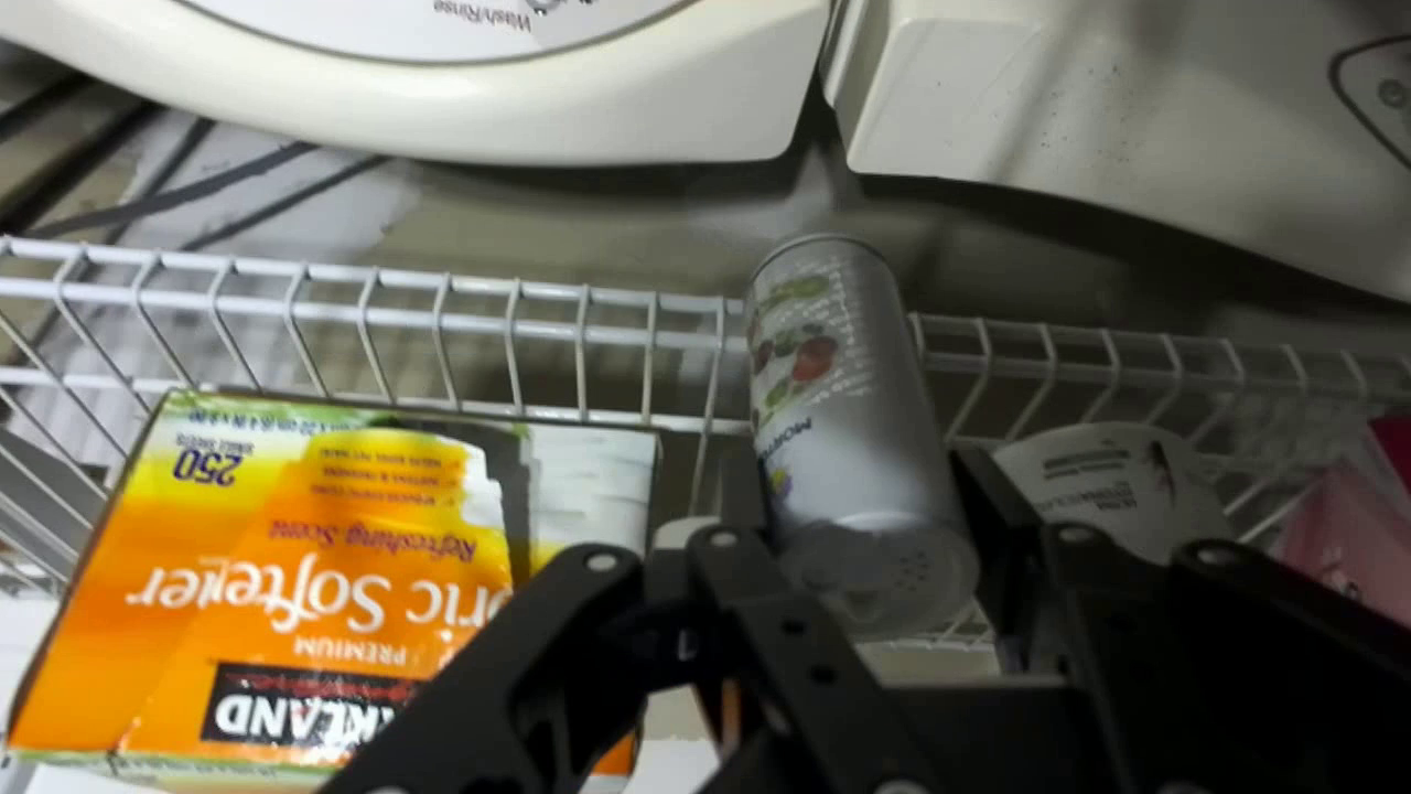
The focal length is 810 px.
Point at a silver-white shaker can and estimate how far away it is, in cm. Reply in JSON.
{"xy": [838, 375], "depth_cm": 16.6}
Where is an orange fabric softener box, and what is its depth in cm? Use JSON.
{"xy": [310, 573], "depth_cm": 24.8}
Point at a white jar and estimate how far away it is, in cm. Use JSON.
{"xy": [1113, 485], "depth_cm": 29.6}
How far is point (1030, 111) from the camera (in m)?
0.473
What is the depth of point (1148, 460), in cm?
30.1
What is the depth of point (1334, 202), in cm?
47.9
